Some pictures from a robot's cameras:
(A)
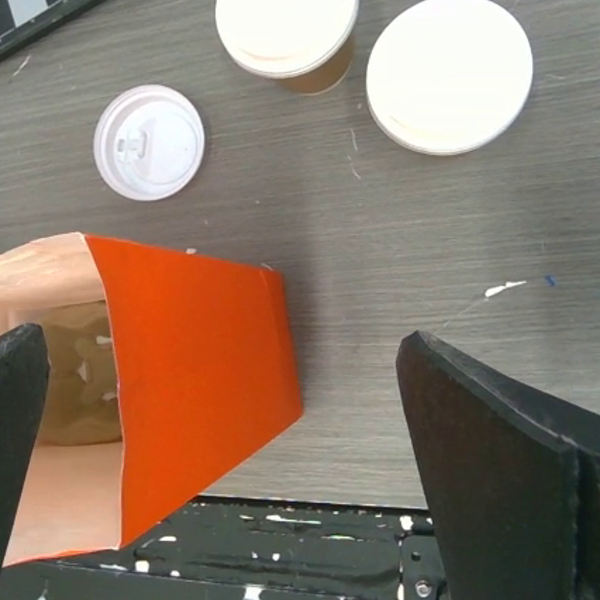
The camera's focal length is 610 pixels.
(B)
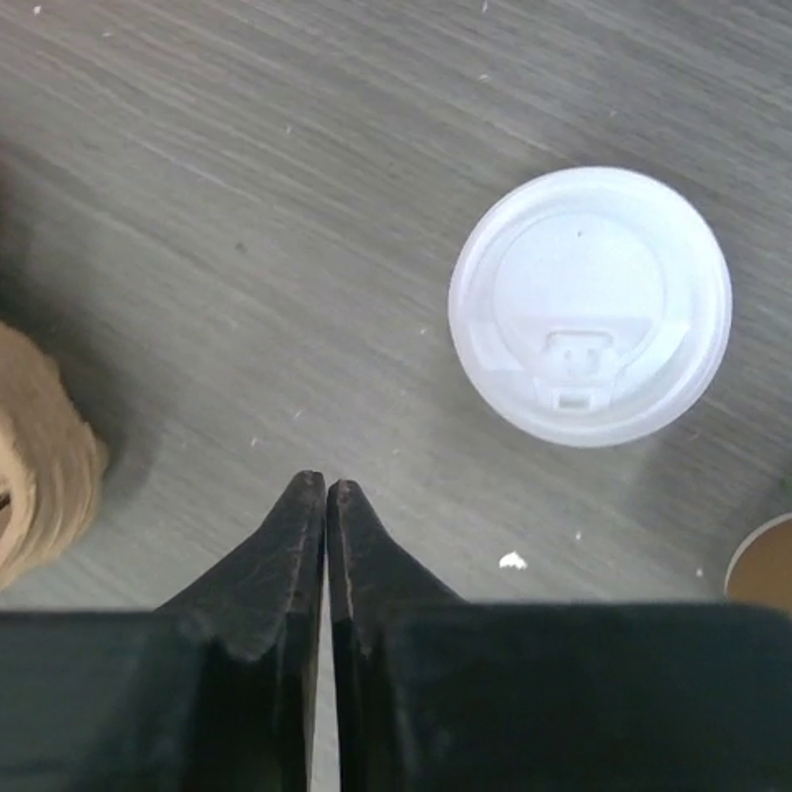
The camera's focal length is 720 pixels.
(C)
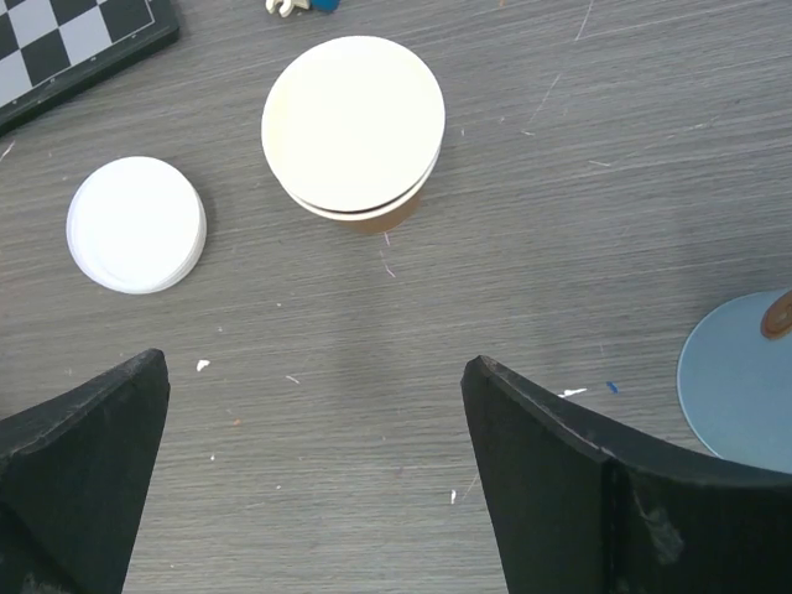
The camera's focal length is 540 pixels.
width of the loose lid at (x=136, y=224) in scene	3.9 inches
